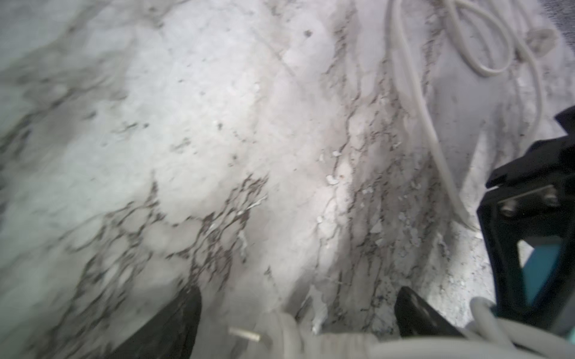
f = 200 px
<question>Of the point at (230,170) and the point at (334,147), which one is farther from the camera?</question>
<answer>the point at (334,147)</answer>
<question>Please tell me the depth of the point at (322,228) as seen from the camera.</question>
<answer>about 125 millimeters</answer>
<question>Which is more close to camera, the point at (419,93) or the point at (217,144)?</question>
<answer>the point at (217,144)</answer>
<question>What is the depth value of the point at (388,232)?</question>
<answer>about 143 millimeters</answer>
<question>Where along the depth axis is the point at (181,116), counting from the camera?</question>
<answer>about 106 millimeters</answer>
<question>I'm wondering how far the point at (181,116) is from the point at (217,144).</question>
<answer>about 22 millimeters</answer>
